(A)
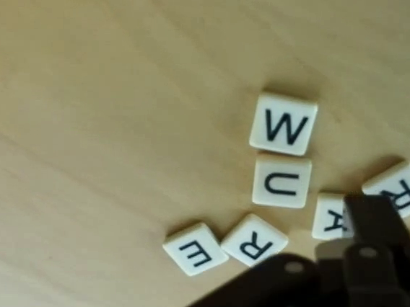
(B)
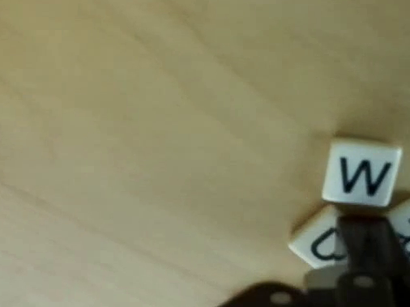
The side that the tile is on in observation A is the right.
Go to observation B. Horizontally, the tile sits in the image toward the right.
